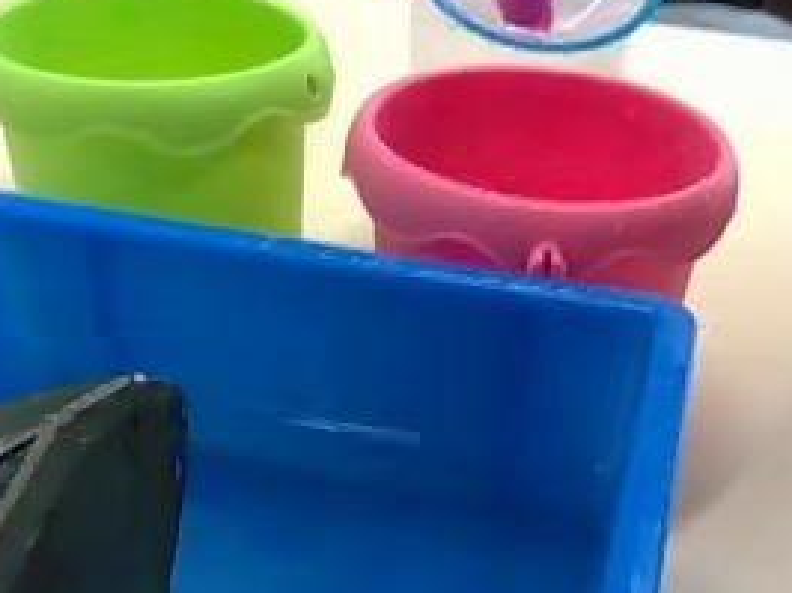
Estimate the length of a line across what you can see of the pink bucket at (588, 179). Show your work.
Actual span ≈ 10.6 cm
Opposite edges: (348, 141), (733, 203)
Span in pixels = √((733 − 348)² + (203 − 141)²) = 390 px
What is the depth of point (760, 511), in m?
0.342
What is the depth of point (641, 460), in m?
0.235
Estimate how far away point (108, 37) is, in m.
0.391
